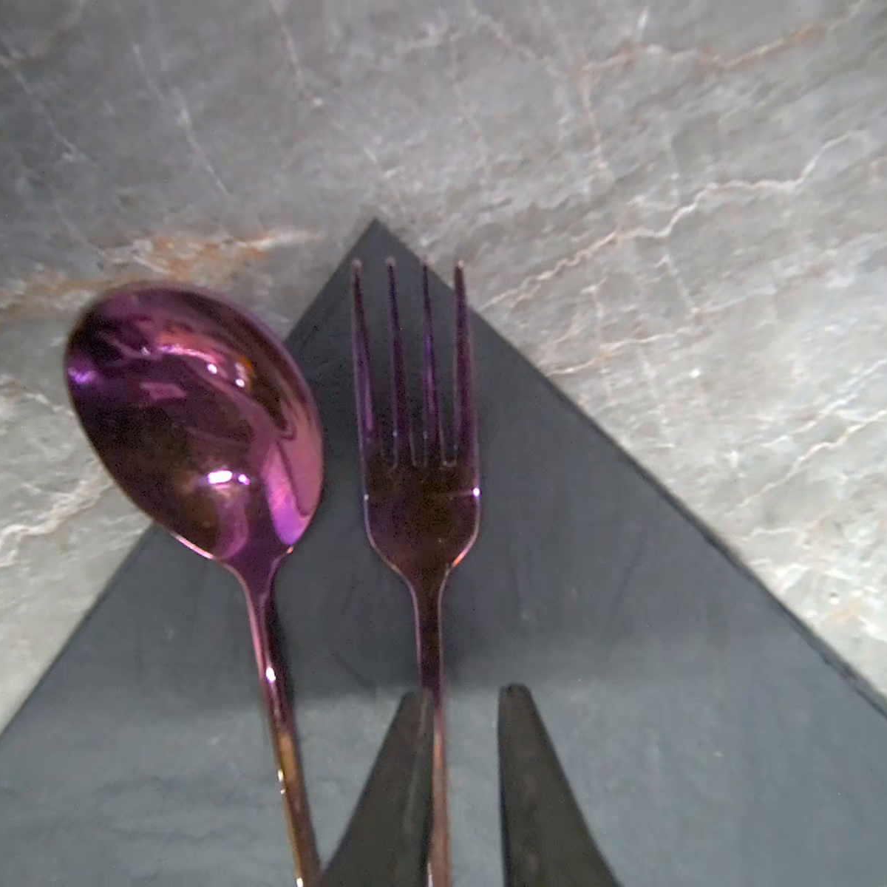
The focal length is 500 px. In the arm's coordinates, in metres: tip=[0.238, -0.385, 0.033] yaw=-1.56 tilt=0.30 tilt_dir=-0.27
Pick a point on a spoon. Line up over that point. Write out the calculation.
Spoon: pixel (197, 415)
Going straight down, the gripper lands at: (444, 666)
Offset right in the picture ≈ -0.040 m
Offset up in the picture ≈ 0.056 m
Picture right, in the arm's axes = (cos(yaw), sin(yaw)) = (cos(-1.56), sin(-1.56)) = (0.011, -1.000)
Picture up, in the arm's axes = (-sin(yaw), cos(yaw)) = (1.000, 0.011)
Move = offset right * picture right + offset up * picture up = -0.040 * (0.011, -1.000) + 0.056 * (1.000, 0.011) = (0.056, 0.041) m
New position = tip + move = (0.238, -0.385) + (0.056, 0.041) = (0.294, -0.344) m
Length of the move = sqrt(0.056^2 + 0.041^2) = 0.069 m
Lined up before the move (within 0.02 m)? 0.069 >= 0.02, so no
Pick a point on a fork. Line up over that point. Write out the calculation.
Fork: pixel (421, 492)
Going straight down, the gripper lands at: (444, 666)
Offset right in the picture ≈ -0.005 m
Offset up in the picture ≈ 0.039 m
Picture right, in the arm's axes = (cos(yaw), sin(yaw)) = (cos(-1.56), sin(-1.56)) = (0.011, -1.000)
Picture up, in the arm's axes = (-sin(yaw), cos(yaw)) = (1.000, 0.011)
Move = offset right * picture right + offset up * picture up = -0.005 * (0.011, -1.000) + 0.039 * (1.000, 0.011) = (0.039, 0.005) m
New position = tip + move = (0.238, -0.385) + (0.039, 0.005) = (0.277, -0.380) m
Length of the move = sqrt(0.039^2 + 0.005^2) = 0.039 m
Lined up before the move (within 0.02 m)? 0.039 >= 0.02, so no
